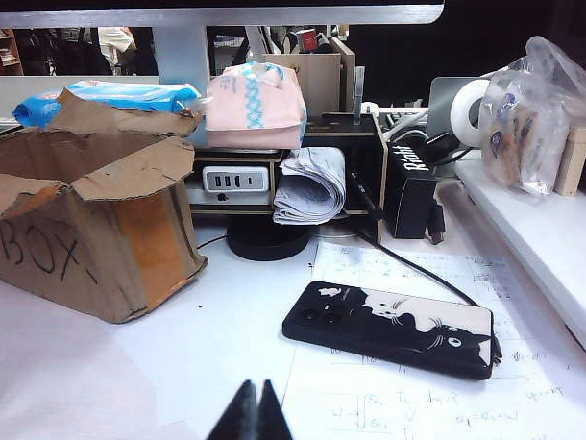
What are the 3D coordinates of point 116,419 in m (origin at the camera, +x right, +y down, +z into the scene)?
(-0.120, 0.136, 0.304)

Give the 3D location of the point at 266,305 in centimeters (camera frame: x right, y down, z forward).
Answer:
(-2.5, 8.2, 41.8)

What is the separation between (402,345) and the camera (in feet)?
1.12

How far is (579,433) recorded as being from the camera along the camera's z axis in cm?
28.5

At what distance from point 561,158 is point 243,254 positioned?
1.251ft

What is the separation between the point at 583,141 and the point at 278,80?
35.1cm

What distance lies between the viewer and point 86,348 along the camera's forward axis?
1.215 feet

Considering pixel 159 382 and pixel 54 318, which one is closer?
pixel 159 382

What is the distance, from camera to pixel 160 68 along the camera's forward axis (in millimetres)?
601

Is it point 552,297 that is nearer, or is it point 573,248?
point 552,297

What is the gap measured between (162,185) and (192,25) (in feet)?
0.88

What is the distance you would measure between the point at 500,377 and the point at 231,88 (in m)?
0.38

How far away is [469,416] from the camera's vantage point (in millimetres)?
300

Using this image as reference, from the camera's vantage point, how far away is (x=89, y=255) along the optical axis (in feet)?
1.22

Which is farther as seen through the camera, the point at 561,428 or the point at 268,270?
the point at 268,270

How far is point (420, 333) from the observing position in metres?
0.35

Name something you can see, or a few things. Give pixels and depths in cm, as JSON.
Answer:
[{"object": "black phone", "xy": [387, 330], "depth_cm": 36.0}, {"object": "box", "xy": [84, 222], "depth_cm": 34.9}]

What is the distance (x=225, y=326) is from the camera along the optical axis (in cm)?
39.2
